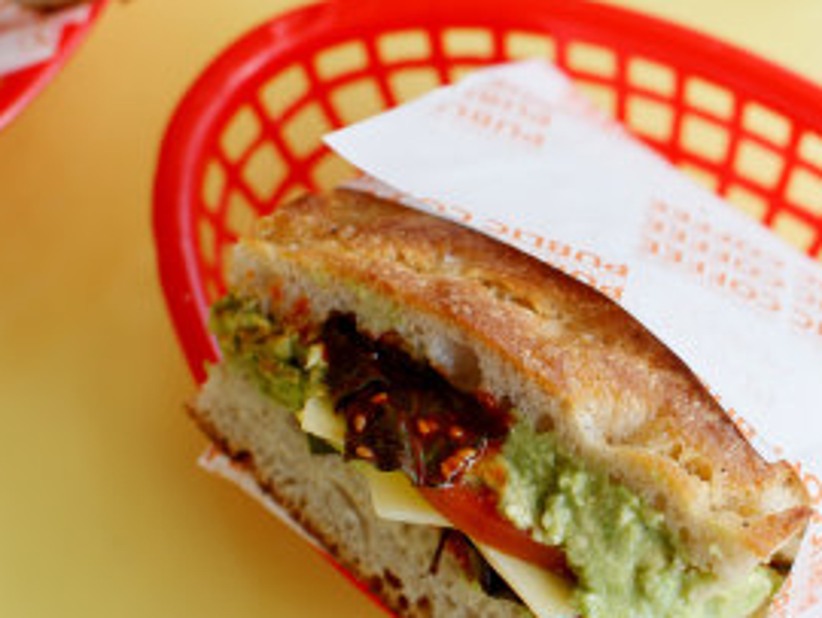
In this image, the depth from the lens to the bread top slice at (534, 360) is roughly 48.2 cm.
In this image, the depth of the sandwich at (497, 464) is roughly 48.6 cm.
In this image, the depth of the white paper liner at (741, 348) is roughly 50.5 cm.
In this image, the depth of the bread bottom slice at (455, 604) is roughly 50.4 cm.
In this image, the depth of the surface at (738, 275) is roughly 51.9 cm.
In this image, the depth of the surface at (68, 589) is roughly 52.8 cm.
